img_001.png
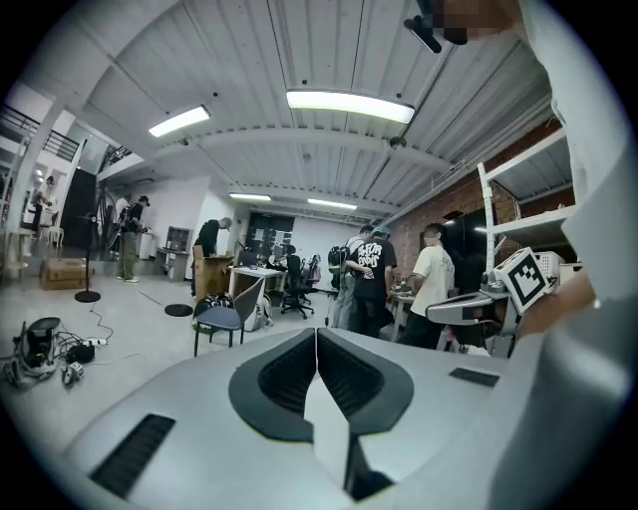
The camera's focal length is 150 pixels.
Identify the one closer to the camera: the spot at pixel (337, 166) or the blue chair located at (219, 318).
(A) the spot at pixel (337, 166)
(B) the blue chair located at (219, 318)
B
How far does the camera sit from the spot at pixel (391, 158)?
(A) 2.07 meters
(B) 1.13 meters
A
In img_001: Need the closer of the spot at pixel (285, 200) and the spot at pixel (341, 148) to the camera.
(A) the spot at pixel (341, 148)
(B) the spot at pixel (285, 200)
A
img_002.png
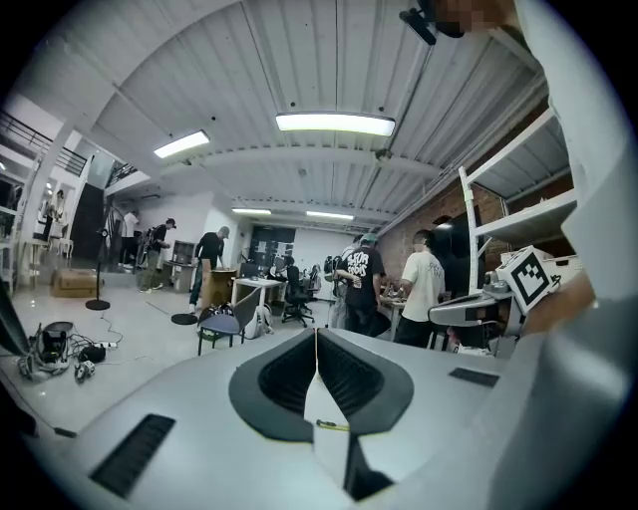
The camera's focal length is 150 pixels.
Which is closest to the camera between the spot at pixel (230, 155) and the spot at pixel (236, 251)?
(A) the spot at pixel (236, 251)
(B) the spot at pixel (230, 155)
B
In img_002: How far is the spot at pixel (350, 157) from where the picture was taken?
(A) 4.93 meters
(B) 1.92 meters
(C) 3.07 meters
B
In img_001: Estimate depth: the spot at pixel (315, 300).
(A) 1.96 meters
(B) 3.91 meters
B
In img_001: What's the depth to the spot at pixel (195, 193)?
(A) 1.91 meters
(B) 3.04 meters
B
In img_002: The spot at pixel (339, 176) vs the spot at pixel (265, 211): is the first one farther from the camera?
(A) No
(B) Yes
A
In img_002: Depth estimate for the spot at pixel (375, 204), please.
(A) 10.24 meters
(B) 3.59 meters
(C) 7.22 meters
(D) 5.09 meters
B
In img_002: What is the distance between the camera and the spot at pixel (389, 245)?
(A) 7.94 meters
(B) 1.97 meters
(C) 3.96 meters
C
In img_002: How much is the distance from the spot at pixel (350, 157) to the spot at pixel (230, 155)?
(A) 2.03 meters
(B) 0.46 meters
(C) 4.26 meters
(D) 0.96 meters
A
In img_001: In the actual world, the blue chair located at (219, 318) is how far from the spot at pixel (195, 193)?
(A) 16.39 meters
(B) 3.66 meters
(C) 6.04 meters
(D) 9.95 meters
B
